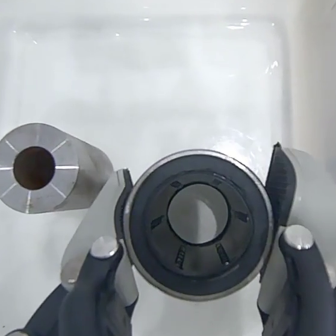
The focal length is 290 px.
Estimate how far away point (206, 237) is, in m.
0.104
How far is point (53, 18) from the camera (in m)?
0.175
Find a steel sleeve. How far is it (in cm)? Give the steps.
Location: (35, 174)
Edges: (27, 212), (66, 134)
Apparent size = √((66 − 27)² + (212 − 134)²) = 87 px
Real size ≈ 3.6 cm
Distance from the camera = focal length × real size ÷ apparent size = 290 × 3.6 ÷ 87 = 12.0 cm
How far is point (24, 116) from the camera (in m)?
0.172
